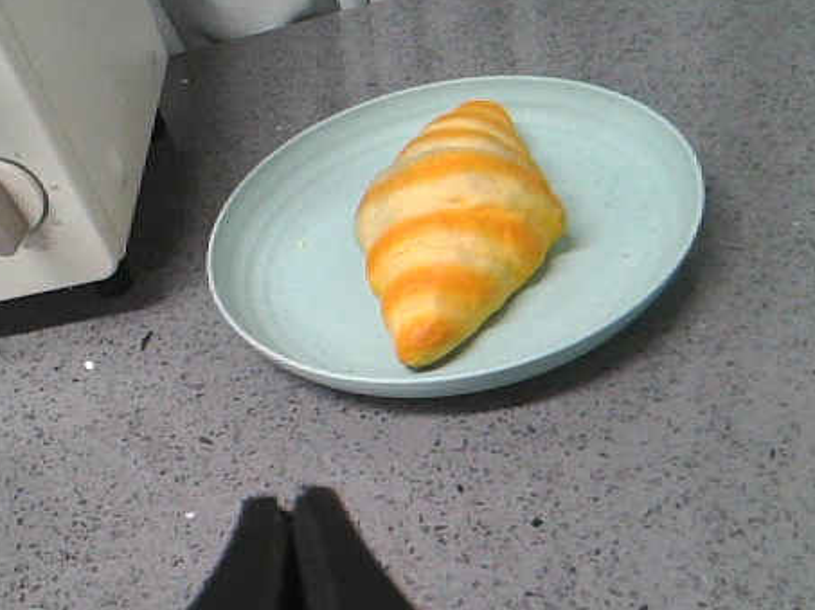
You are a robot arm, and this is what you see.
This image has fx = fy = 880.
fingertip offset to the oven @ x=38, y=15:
left 10.1 centimeters, up 6.0 centimeters, forward 28.4 centimeters
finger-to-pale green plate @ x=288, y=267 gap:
29.1 centimeters
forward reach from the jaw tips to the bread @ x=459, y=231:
22.2 centimeters
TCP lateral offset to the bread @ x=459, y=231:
right 6.4 centimeters
